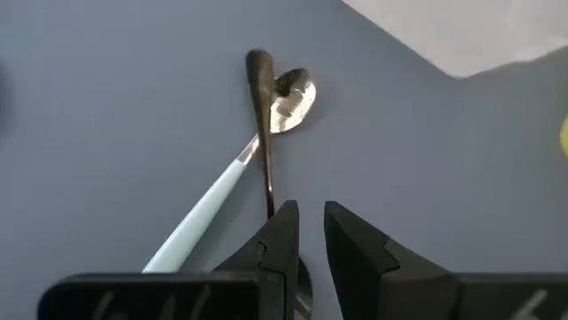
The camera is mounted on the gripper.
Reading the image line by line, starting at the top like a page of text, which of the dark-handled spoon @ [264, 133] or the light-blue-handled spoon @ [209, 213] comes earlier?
The dark-handled spoon.
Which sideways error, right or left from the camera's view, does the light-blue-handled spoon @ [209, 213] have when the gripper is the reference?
Left.
